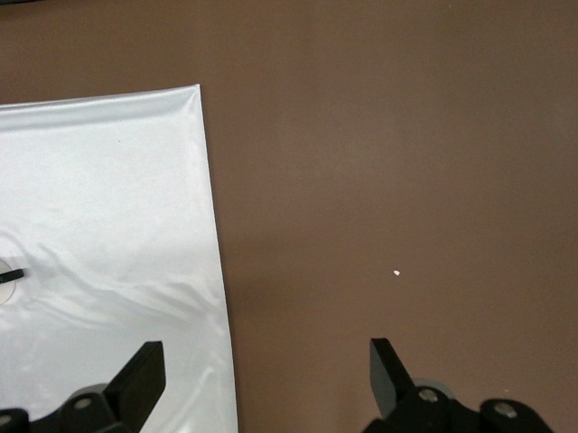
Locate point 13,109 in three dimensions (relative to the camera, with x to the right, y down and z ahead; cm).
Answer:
(-46.9, -18.4, 58.6)

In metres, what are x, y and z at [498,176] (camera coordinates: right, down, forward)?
(0.355, -0.071, 0.593)

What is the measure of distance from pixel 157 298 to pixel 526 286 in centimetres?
64.7

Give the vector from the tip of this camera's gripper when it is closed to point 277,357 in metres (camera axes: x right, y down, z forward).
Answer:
(-0.013, 0.188, 0.453)

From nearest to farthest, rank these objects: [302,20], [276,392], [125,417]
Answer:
1. [125,417]
2. [302,20]
3. [276,392]

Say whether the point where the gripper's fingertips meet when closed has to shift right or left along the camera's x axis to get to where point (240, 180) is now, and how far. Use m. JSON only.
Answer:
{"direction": "left", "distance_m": 0.075}

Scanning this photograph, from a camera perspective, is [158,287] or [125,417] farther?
[158,287]

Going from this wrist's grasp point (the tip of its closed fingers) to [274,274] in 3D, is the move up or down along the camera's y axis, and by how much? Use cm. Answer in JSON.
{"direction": "down", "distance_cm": 3.9}

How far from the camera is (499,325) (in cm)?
61.1

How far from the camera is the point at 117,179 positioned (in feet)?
1.955

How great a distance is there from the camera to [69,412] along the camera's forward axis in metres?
0.099

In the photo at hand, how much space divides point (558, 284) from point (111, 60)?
860 millimetres

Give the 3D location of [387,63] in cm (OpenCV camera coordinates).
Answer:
(16.2, -25.9, 58.1)

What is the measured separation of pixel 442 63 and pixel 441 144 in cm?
13.5

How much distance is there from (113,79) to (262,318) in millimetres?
481

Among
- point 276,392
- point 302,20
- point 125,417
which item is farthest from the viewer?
point 276,392

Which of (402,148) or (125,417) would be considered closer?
(125,417)

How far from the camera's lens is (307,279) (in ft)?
1.991

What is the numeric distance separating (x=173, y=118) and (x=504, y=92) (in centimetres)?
55.9

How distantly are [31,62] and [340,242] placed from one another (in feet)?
1.982

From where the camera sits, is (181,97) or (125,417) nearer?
(125,417)

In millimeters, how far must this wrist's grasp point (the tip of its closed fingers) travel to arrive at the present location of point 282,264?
442

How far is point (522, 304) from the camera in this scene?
60.8 centimetres

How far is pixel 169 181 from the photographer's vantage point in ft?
1.955

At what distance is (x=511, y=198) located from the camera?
596mm

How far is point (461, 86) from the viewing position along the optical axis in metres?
0.583

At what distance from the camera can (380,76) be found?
0.583m
